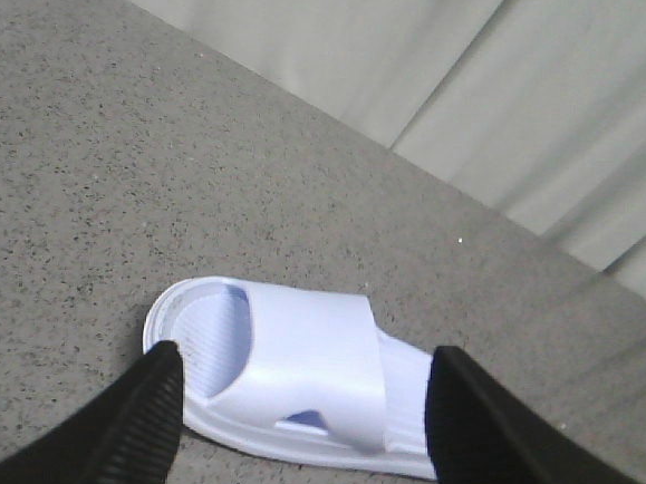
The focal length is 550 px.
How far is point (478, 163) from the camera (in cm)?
67.8
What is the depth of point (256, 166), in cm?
46.4
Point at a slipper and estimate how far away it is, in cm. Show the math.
Pixel: (296, 380)
Edges: (281, 459), (304, 290)
Size in pixels = √((304 - 281)² + (459 - 290)²) = 171 px
Actual size ≈ 9.3 cm
Depth = focal length · actual size / size in pixels = 550 · 9.3 / 171 = 29.9 cm
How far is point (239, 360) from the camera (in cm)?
28.6
